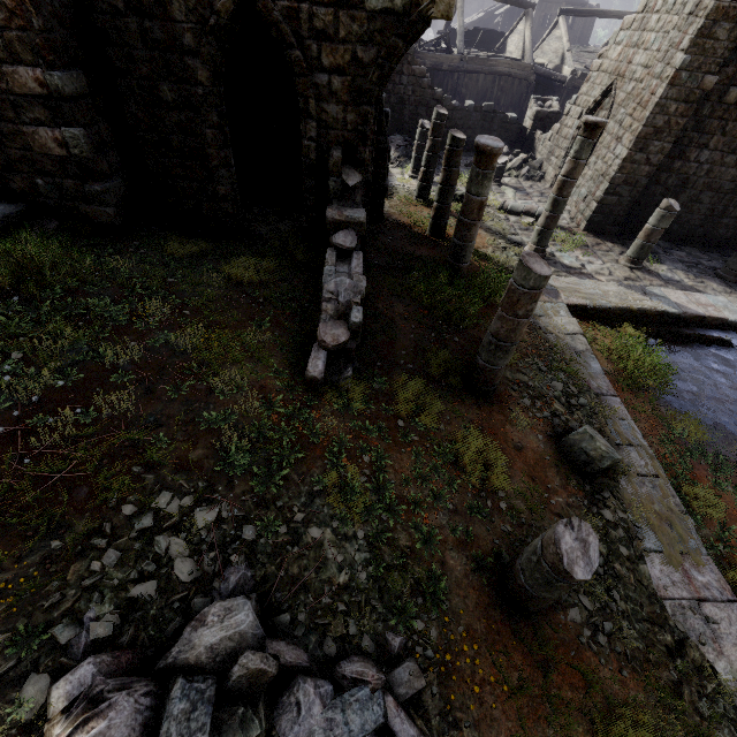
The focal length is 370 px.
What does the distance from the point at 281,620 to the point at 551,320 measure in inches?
349

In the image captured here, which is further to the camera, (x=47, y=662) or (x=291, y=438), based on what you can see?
(x=291, y=438)

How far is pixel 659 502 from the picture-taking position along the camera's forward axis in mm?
6070

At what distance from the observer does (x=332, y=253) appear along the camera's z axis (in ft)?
22.7

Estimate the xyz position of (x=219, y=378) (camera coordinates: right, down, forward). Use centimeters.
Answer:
(-207, 14, 512)

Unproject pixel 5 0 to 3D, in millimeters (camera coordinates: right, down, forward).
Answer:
(-5088, -5152, 5160)

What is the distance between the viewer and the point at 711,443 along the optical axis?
25.2 feet

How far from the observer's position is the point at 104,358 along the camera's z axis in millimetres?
4801

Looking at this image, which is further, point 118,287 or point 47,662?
point 118,287

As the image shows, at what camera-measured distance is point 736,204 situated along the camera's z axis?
45.5 ft

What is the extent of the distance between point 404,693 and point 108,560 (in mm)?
3098

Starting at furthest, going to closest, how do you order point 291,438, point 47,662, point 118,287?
point 118,287 → point 291,438 → point 47,662

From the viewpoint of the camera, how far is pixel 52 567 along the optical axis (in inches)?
130

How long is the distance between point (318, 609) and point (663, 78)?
54.2ft

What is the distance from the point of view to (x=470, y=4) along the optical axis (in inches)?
1902

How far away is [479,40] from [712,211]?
2466 centimetres

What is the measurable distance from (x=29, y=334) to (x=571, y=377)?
9.58 meters

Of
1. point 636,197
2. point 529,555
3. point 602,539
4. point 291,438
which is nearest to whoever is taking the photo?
point 529,555

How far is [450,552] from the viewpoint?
4582mm

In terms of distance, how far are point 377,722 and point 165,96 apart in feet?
31.5

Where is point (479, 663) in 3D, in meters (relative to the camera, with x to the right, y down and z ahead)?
(1.15, 3.05, 3.80)

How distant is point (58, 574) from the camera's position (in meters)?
3.29

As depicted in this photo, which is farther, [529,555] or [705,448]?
[705,448]
